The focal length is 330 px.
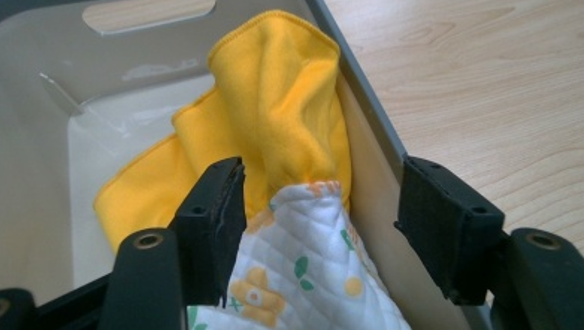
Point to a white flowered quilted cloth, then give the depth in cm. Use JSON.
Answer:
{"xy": [300, 275], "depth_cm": 13.3}

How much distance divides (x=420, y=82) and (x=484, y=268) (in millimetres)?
230

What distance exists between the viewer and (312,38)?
0.146 m

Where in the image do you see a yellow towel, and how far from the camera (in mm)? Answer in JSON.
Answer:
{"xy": [271, 105], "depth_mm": 130}

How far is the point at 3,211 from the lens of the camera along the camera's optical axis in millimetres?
158

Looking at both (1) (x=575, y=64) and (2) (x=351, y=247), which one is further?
(1) (x=575, y=64)

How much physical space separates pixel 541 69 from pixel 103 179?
370 mm

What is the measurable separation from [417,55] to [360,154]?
0.166 m

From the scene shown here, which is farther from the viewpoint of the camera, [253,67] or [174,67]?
[174,67]

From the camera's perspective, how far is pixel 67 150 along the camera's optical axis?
229 millimetres

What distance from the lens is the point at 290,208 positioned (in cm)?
13.3

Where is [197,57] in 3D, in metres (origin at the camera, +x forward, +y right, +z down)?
(0.248, -0.072, -0.083)

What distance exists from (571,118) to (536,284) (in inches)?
11.29

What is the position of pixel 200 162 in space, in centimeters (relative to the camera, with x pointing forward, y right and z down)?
(17.7, -5.0, -0.2)

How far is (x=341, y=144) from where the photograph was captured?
0.176m

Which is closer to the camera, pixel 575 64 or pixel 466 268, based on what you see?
pixel 466 268

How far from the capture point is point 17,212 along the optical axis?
16.6 cm

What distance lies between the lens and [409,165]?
0.095 metres

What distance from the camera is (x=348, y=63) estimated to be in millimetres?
164
